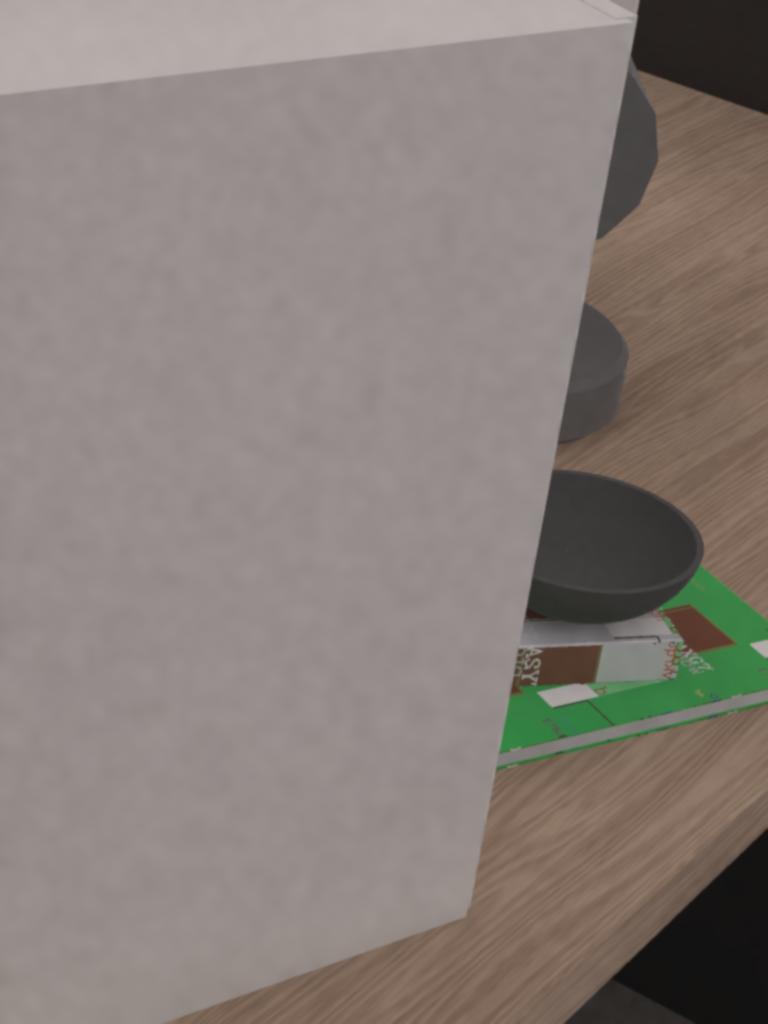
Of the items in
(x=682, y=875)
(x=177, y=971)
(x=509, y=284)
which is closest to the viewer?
(x=509, y=284)

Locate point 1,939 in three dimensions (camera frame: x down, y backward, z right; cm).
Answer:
(13.6, -83.3, -12.1)

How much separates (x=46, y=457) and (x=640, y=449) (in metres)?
0.62

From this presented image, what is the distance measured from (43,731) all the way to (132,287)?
14.8 cm

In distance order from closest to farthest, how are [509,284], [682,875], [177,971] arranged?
[509,284], [177,971], [682,875]

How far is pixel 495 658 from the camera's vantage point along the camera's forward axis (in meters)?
0.91

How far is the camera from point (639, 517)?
1.15 m

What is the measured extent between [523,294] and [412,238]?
0.182 feet

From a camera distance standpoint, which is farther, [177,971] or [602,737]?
[602,737]

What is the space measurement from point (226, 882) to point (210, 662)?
95 millimetres

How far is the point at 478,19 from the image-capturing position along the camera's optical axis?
2.582 feet

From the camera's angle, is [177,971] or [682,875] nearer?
[177,971]

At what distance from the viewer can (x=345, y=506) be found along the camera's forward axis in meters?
0.83

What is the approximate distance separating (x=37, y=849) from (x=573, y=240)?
256 millimetres

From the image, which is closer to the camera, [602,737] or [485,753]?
[485,753]

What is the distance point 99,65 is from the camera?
0.71 metres

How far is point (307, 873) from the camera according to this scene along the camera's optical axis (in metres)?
0.91

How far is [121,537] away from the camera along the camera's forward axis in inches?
30.74

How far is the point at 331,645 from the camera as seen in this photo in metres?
0.86

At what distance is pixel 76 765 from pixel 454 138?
0.23 meters

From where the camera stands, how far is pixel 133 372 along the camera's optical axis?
29.65 inches

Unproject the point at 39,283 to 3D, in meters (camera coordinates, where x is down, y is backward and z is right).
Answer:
(-0.063, -0.718, -0.094)

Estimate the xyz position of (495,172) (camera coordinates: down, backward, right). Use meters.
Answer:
(-0.104, -0.800, 0.034)
